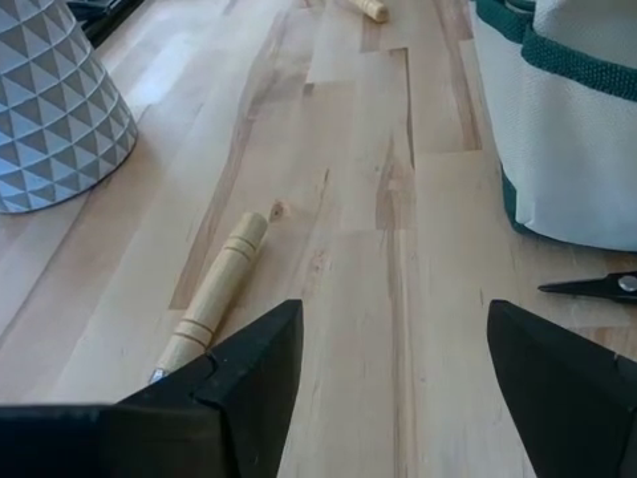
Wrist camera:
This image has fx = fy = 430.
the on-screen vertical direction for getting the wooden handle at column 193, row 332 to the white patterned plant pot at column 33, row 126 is up
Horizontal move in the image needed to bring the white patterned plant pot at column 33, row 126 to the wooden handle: right.
